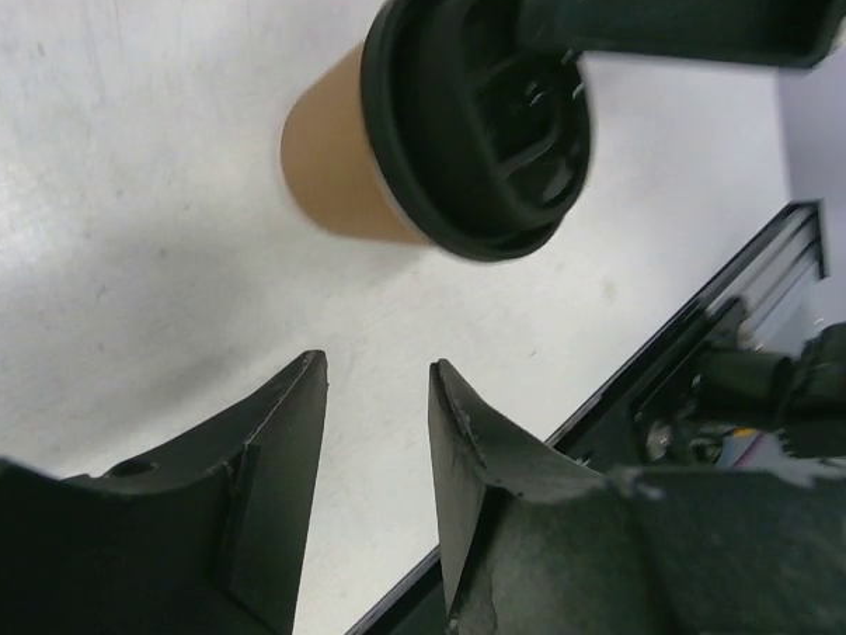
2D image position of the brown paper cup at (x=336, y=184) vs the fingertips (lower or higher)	higher
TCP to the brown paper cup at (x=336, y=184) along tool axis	3 in
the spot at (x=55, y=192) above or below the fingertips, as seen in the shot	above
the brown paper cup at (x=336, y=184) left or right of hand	left
